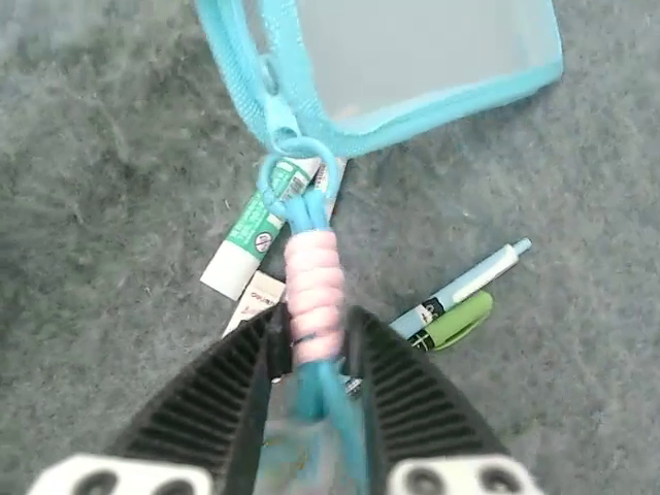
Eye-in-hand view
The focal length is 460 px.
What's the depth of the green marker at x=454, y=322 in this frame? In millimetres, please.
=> Looks like 237mm.
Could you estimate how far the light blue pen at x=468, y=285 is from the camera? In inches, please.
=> Maybe 9.6in.
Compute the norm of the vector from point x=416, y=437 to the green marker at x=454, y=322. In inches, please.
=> I'd say 6.2in.
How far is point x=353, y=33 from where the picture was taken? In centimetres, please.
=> 24.8cm.
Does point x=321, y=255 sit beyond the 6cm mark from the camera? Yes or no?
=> Yes.
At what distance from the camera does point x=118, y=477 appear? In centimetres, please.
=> Around 7.1cm.
